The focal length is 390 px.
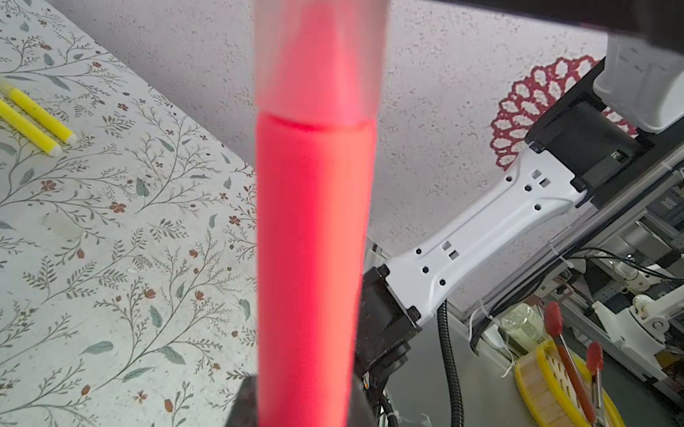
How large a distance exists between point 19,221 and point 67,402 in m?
0.180

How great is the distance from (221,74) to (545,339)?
752 millimetres

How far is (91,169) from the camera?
46.6 centimetres

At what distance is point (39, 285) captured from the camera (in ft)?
1.139

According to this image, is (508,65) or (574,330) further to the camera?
(574,330)

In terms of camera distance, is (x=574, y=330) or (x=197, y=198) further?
(x=574, y=330)

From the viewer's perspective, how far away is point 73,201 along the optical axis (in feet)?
1.386

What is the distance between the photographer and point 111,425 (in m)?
0.321

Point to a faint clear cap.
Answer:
(63, 226)

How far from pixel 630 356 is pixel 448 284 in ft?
3.303

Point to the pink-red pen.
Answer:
[308,279]

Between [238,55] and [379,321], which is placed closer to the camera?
[379,321]

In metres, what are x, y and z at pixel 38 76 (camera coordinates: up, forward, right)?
(0.183, 0.508, -0.435)

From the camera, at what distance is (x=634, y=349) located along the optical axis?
1.128 metres

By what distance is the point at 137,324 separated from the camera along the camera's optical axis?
38.4cm

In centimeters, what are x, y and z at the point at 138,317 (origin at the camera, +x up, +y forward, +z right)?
(-9.6, 39.0, -20.6)

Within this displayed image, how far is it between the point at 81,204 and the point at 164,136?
196mm

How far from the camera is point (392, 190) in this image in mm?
719

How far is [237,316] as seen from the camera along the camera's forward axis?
466 millimetres
